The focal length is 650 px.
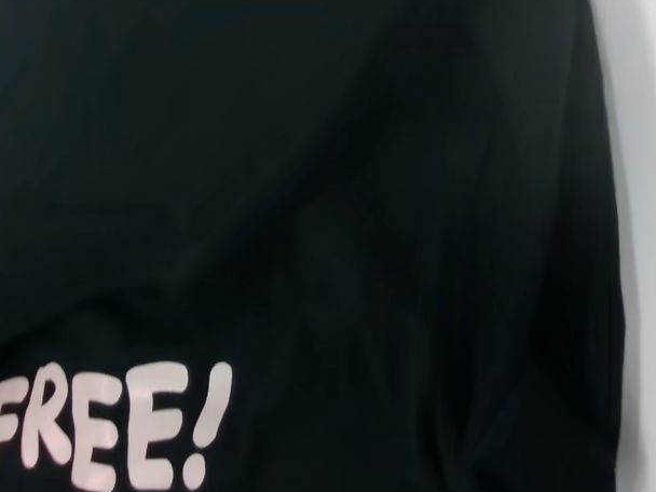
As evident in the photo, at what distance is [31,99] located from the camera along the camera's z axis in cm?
41.4

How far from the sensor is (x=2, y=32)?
443mm

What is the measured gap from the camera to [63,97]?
1.310 feet

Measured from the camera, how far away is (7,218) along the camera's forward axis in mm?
407

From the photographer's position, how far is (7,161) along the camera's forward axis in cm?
41.7

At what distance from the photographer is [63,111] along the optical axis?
39.7 centimetres

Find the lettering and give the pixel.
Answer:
(107, 425)

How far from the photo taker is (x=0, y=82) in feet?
1.42

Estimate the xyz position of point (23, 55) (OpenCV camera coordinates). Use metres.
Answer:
(-0.196, -0.122, 0.426)

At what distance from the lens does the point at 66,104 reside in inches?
15.61

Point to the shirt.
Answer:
(360,201)
